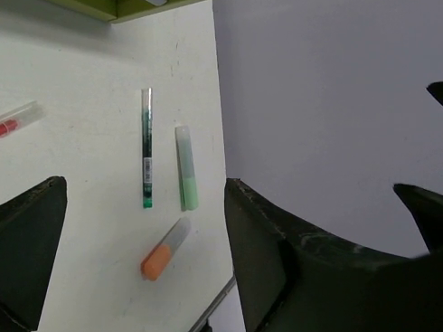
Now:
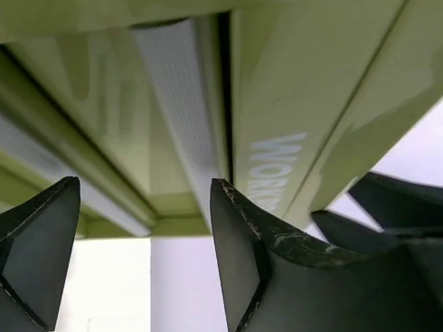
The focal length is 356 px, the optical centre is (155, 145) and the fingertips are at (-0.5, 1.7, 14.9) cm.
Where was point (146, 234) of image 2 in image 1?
[163, 3]
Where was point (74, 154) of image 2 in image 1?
out of view
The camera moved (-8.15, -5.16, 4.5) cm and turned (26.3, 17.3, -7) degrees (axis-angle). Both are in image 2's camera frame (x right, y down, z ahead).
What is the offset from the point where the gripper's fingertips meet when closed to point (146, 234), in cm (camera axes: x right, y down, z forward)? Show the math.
Same point in image 1: (163, 3)
Lens distortion: small
Corrected for the turn = (163, 3) rotated by (-26.3, -17.3, 7) degrees = (62, 168)
Parallax in x = 62 − 146 = -84 px
Pixels from centre = 62 − 155 = -93 px
Depth = (focal length × move right − pixels from centre × move ahead) ÷ parallax = (356 × (-8.15) − (-93) × 4.5) ÷ (-84) = (-2901.4 − (-418.5)) ÷ (-84) = -2482.9 ÷ (-84) = 29.6 cm
Right of the camera = (x − centre x) × depth ÷ focal length = (146 − 155) × 29.6 ÷ 356 = -0.7 cm
Down from the camera = (y − centre y) × depth ÷ focal length = (234 − 145) × 29.6 ÷ 356 = 7.4 cm
Offset = (right, down, depth) − fingertips = (-0.7, 7.4, 29.6) − (-0.5, 1.7, 14.9) = (-0.2, 5.7, 14.7) cm
If I closed now, would that point be between the fingertips? no
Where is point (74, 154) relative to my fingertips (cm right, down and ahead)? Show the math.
Same point in image 1: out of view, so can't triangulate
Estimated depth ≈ 14.7 cm
Right of the camera = (x − centre x) × depth ÷ focal length = (74 − 155) × 14.7 ÷ 356 = -3.3 cm
Down from the camera = (y − centre y) × depth ÷ focal length = (154 − 145) × 14.7 ÷ 356 = 0.4 cm
Offset = (right, down, depth) − fingertips = (-3.3, 0.4, 14.7) − (-0.5, 1.7, 14.9) = (-2.8, -1.3, -0.2) cm
If I closed now, would that point be between the fingertips? maybe
